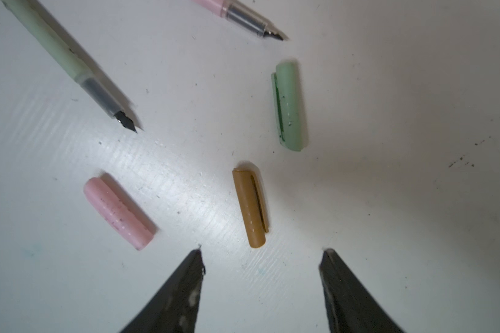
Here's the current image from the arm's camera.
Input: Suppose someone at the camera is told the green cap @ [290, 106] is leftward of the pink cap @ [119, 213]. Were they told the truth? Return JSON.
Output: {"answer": "no"}
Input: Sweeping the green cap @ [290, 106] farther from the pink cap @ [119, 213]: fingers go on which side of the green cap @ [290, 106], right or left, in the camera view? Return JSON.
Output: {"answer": "left"}
